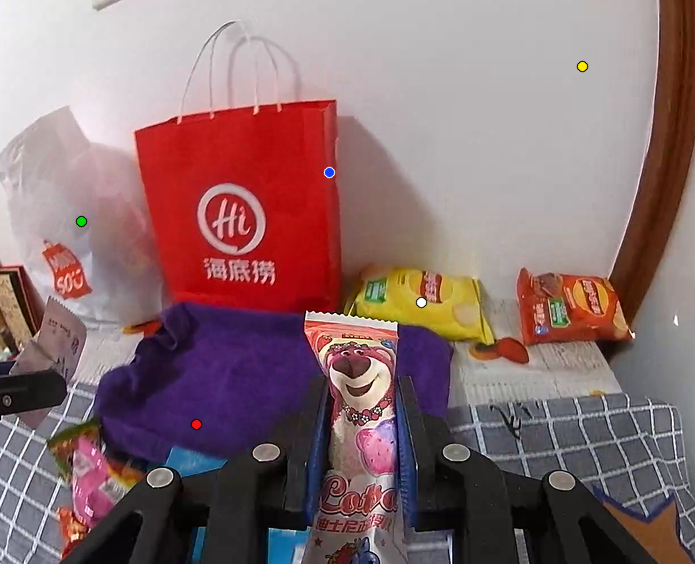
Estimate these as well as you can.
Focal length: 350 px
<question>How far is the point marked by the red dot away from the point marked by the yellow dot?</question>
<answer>around 619 mm</answer>
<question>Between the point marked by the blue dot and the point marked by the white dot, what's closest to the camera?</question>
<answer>the point marked by the blue dot</answer>
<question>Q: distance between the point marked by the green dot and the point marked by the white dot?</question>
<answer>around 445 mm</answer>
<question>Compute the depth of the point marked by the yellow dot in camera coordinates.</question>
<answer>around 308 mm</answer>
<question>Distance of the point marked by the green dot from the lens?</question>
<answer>around 336 mm</answer>
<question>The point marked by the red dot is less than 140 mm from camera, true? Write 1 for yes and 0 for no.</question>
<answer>0</answer>
